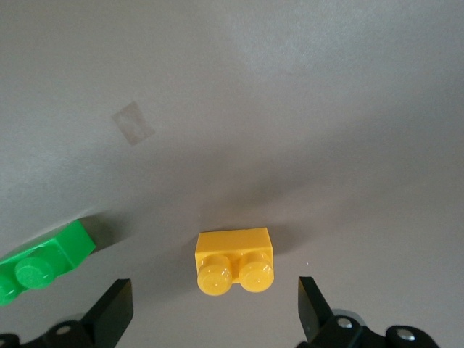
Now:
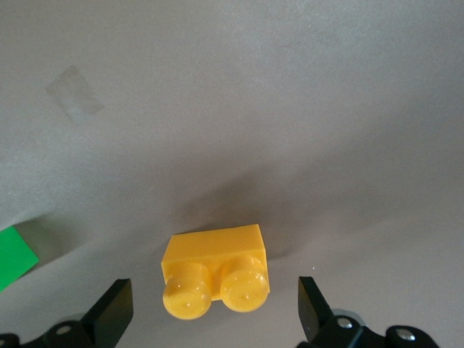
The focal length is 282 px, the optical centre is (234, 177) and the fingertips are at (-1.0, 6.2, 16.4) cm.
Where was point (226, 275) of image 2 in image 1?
[243, 265]
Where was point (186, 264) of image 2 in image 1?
[213, 255]
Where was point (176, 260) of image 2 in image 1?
[205, 252]
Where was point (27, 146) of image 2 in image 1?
[94, 160]
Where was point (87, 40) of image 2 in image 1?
[144, 83]
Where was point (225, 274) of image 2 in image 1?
[242, 264]
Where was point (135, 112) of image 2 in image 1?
[177, 134]
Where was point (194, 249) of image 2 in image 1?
[218, 244]
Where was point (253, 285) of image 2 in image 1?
[263, 272]
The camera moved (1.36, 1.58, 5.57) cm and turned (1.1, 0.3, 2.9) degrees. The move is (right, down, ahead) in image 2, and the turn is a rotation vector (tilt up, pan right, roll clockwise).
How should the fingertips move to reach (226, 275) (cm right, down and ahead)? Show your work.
Same point in image 1: (243, 265)
Lens distortion: small
Without the rotation = (243, 265) rotated by (-1.1, -0.3, -2.9) degrees = (246, 270)
Shift in x = 246 - 226 = 20 px
Pixels from centre = 246 - 234 = 12 px
Depth = (focal length · move right - pixels from centre · move ahead) / shift = (282 · 1.36 - 12 · 5.57) / 20 = (383.52 - 66.84) / 20 = 316.68 / 20 = 15.8 cm
Right of the camera = (x - centre x) · depth / focal length = (226 - 234) · 15.8 / 282 = -0.4 cm
Down from the camera = (y - centre y) · depth / focal length = (275 - 177) · 15.8 / 282 = 5.5 cm
Offset = (right, down, depth) - fingertips = (-0.4, 5.5, 15.8) - (-1.0, 6.2, 16.4) = (0.6, -0.7, -0.6) cm
Would closing now pinch that exact spot? yes
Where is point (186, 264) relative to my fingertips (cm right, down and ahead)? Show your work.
Same point in image 1: (213, 255)
Lens distortion: small
Without the rotation = (213, 255) rotated by (-1.1, -0.3, -2.9) degrees = (216, 262)
Shift in x = 216 - 186 = 30 px
Pixels from centre = 216 - 234 = -18 px
Depth = (focal length · move right - pixels from centre · move ahead) / shift = (282 · 1.36 - (-18) · 5.57) / 30 = (383.52 - (-100.26)) / 30 = 483.78 / 30 = 16.1 cm
Right of the camera = (x - centre x) · depth / focal length = (186 - 234) · 16.1 / 282 = -2.7 cm
Down from the camera = (y - centre y) · depth / focal length = (264 - 177) · 16.1 / 282 = 5.0 cm
Offset = (right, down, depth) - fingertips = (-2.7, 5.0, 16.1) - (-1.0, 6.2, 16.4) = (-1.7, -1.2, -0.3) cm
Would closing now pinch that exact spot? maybe
